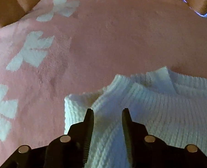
Along the camera's viewing axis, pixel [50, 118] is 19.1 cm out.
Going straight from pixel [25, 75] to pixel [50, 118] covers 10.3 cm.
Pixel [191, 22] sits 27.1 cm from the camera.
The camera sees pixel [116, 14] at a depth of 29.7 cm.
From where the picture was taken, pixel [163, 106] is about 17.0 cm away.
The estimated depth of pixel [25, 75] from the camera is 23.3 cm.
In this image, the depth of pixel [163, 114] is roughly 16.3 cm.
